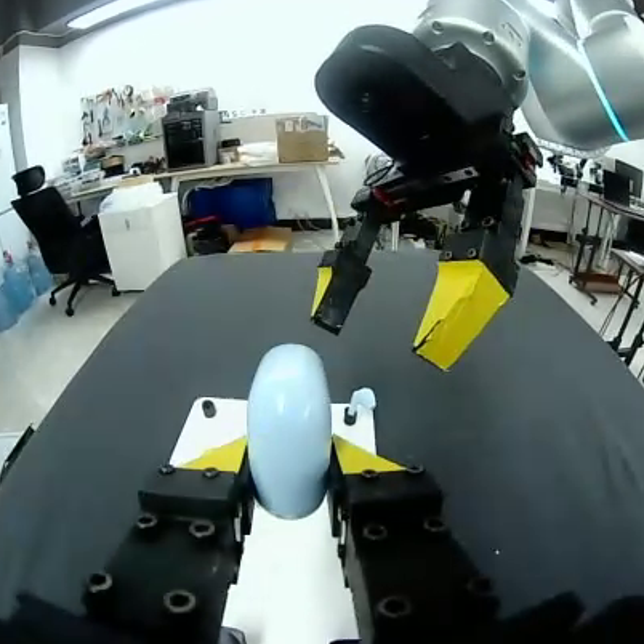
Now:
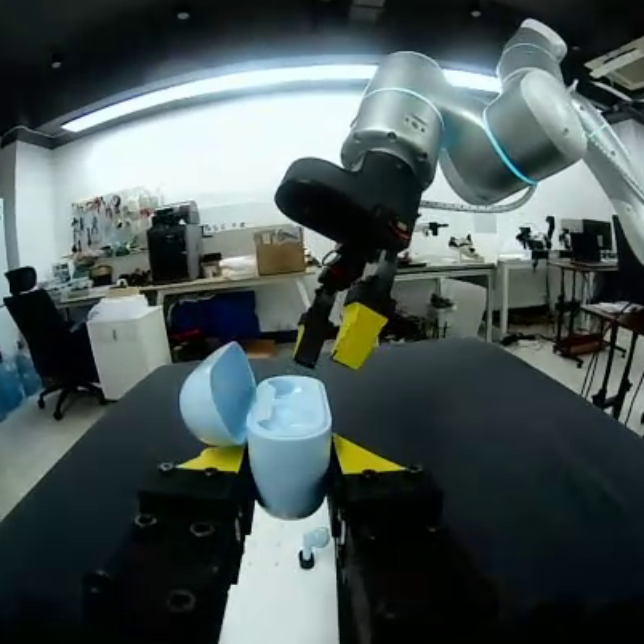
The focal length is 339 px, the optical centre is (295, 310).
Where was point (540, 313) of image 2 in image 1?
[561, 239]
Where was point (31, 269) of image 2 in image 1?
[39, 169]
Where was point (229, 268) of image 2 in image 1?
[248, 154]
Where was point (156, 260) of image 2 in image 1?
[171, 147]
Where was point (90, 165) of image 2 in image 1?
[100, 58]
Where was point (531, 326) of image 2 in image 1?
[550, 249]
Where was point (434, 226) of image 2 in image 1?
hidden
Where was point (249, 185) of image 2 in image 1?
[271, 71]
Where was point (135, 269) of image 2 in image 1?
[149, 157]
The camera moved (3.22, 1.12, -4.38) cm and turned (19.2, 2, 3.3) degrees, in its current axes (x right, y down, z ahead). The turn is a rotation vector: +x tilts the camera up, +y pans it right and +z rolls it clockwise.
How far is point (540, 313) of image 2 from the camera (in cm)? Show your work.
In image 1: (561, 239)
Lens distortion: too large to triangulate
Estimated depth ≈ 309.2 cm
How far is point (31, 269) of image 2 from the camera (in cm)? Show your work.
In image 1: (39, 169)
Lens distortion: too large to triangulate
Estimated depth ≈ 166.3 cm
